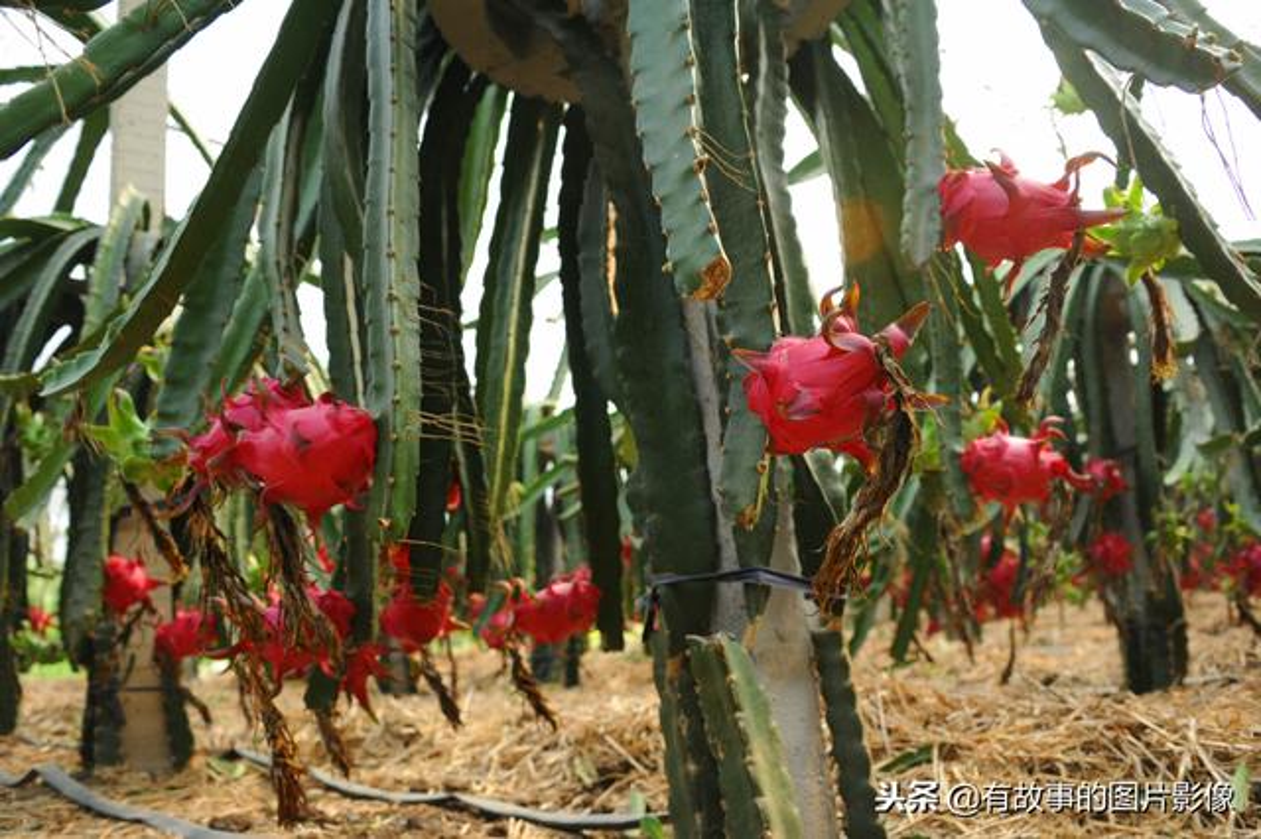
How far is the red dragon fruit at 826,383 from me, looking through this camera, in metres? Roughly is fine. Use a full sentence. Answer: The red dragon fruit at 826,383 sits 1.2 metres from the camera.
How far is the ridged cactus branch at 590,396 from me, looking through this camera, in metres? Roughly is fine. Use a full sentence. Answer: The ridged cactus branch at 590,396 sits 1.7 metres from the camera.
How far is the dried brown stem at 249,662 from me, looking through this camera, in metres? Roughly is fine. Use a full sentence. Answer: The dried brown stem at 249,662 sits 1.4 metres from the camera.
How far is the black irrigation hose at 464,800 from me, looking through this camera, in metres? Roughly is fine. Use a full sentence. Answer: The black irrigation hose at 464,800 sits 2.1 metres from the camera.
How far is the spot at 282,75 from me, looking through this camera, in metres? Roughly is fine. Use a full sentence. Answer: The spot at 282,75 sits 1.5 metres from the camera.
